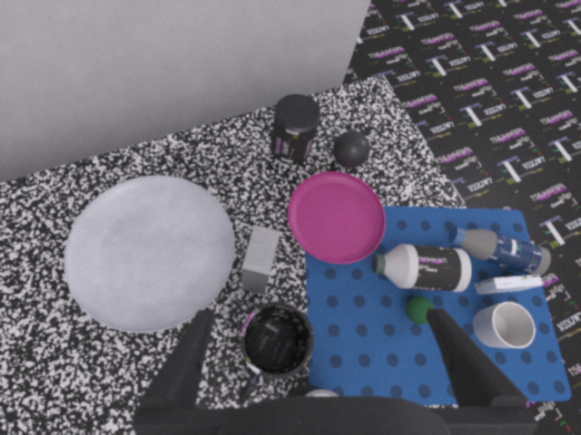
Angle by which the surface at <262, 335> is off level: 0 degrees
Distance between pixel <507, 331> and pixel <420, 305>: 17 centimetres
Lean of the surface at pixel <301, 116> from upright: 90 degrees
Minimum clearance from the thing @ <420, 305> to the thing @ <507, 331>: 7 centimetres
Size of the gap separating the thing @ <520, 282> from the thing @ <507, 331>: 2 centimetres
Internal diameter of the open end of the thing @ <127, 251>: 25 centimetres
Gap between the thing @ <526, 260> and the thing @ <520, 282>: 1 centimetre
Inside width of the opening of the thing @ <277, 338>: 8 centimetres
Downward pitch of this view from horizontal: 68 degrees
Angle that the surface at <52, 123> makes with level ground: 90 degrees
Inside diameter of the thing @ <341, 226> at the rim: 16 centimetres
